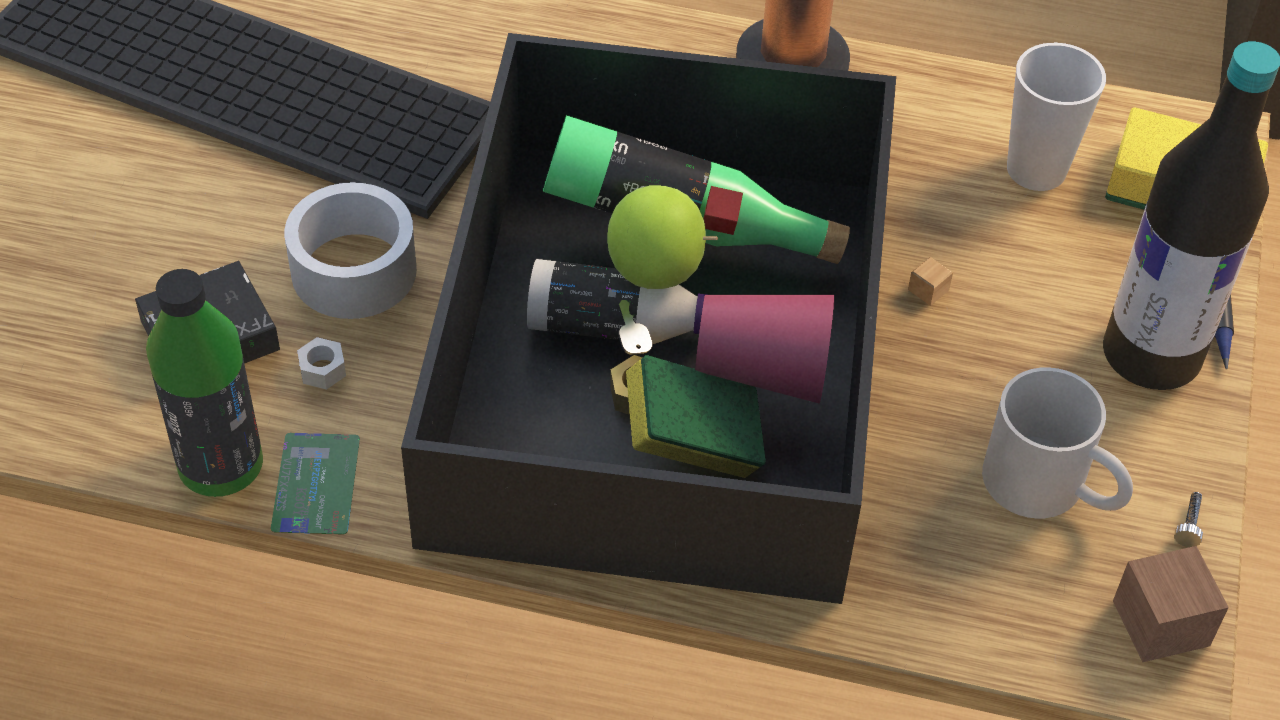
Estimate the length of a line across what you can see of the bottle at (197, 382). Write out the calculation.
Actual size ≈ 5.9 cm
Edge pixels: (157, 393), (245, 371)
Size in the image = √((245 - 157)² + (393 - 371)²) = 91 px
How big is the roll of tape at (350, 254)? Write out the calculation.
Actual size ≈ 10.7 cm
Edge pixels: (344, 183), (356, 317)
Size in the image = √((356 - 344)² + (317 - 183)²) = 135 px
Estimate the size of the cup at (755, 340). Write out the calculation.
Actual size ≈ 9.1 cm
Edge pixels: (699, 333), (828, 349)
Size in the image = √((828 - 699)² + (349 - 333)²) = 130 px
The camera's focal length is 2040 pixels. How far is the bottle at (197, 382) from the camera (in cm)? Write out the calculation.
Depth = focal length · actual size / size in the image = 2040 · 5.9 / 91 = 132.3 cm
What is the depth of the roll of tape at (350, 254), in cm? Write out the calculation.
Depth = focal length · actual size / size in the image = 2040 · 10.7 / 135 = 161.7 cm
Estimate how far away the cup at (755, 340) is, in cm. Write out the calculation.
Depth = focal length · actual size / size in the image = 2040 · 9.1 / 130 = 142.8 cm
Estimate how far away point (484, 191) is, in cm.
149.8
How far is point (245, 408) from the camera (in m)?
1.394
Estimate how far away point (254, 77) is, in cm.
168.6
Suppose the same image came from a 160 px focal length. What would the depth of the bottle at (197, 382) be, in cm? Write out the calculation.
Depth = focal length · actual size / size in the image = 160 · 5.9 / 91 = 10.4 cm
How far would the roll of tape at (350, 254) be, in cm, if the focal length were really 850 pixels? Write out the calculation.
Depth = focal length · actual size / size in the image = 850 · 10.7 / 135 = 67.4 cm
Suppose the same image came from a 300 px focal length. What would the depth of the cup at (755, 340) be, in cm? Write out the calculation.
Depth = focal length · actual size / size in the image = 300 · 9.1 / 130 = 21.0 cm
